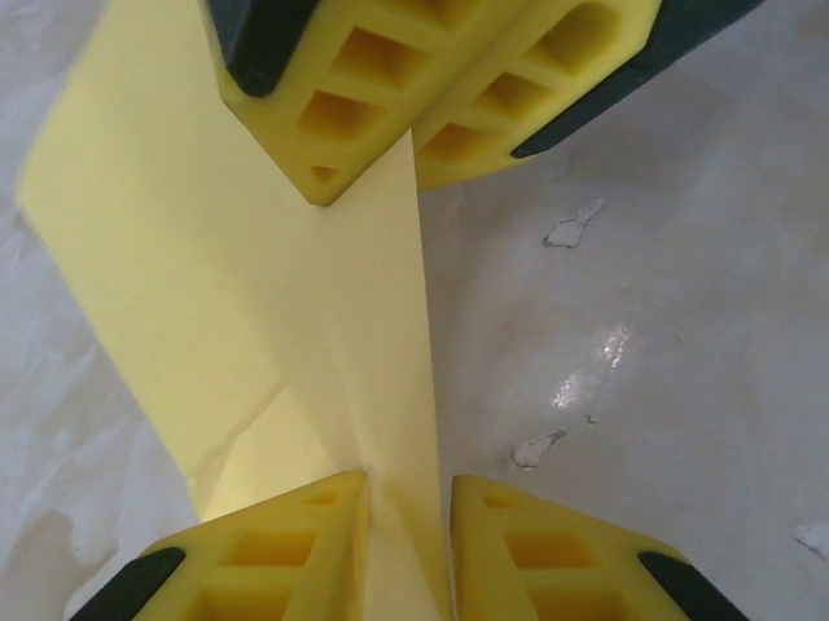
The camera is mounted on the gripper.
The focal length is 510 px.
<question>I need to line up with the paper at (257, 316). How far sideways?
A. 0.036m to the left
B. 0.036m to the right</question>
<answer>A</answer>
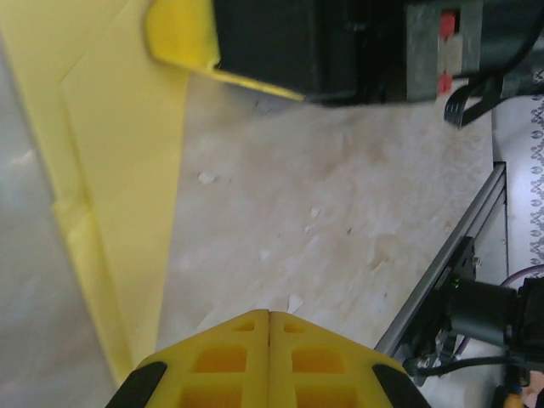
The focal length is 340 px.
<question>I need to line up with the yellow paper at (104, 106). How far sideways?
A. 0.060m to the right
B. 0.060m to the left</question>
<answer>B</answer>
